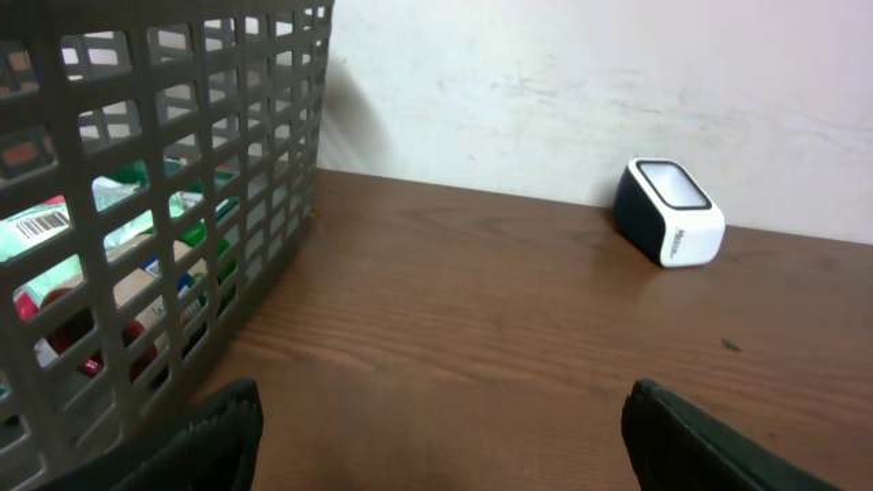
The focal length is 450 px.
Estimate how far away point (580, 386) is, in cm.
32.9
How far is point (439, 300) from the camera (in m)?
0.396
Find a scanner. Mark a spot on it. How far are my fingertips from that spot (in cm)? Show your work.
Where the fingertips would meet: at (435, 402), depth: about 9.5 cm
Scanner: at (667, 213), depth: about 47.5 cm
Forward = object depth - fingertip depth = 47.5 - 9.5 = 38.0 cm
Right of the fingertips: about 24.6 cm
Down from the fingertips: about -6.9 cm
Straight-line distance = sqrt(forward^2 + right^2 + down^2) = sqrt(38.0^2 + 24.6^2 + (-6.9)^2) = 45.8 cm
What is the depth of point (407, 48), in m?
0.528
